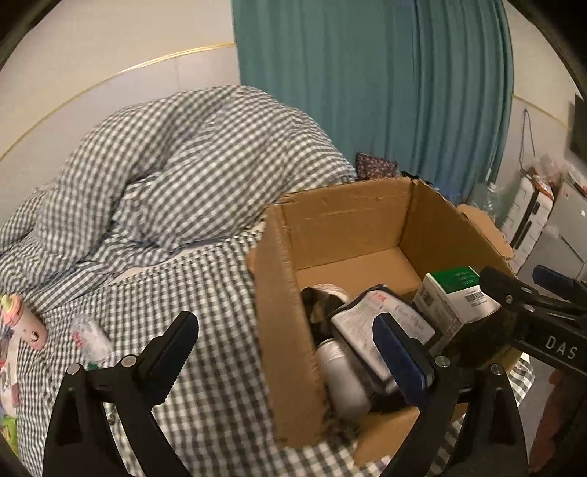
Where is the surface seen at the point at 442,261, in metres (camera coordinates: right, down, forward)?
(0.235, 0.016, 0.280)

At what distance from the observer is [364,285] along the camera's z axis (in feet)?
1.154

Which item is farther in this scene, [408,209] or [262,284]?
[408,209]

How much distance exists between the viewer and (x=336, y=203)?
31.7 centimetres

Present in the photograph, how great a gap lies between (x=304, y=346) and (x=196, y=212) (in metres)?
0.343

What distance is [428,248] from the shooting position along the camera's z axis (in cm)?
30.9

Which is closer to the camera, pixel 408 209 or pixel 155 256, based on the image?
pixel 408 209

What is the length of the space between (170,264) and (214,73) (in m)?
1.076

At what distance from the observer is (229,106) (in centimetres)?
43.7

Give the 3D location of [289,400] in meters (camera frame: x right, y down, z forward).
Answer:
(0.004, 0.122, 0.155)

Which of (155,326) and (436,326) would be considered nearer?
(436,326)

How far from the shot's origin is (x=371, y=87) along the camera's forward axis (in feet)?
4.367

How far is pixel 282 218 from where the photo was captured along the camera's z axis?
0.310m

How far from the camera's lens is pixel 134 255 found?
432 mm

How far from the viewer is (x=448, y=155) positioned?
150.0 centimetres

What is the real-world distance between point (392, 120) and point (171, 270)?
201.7cm
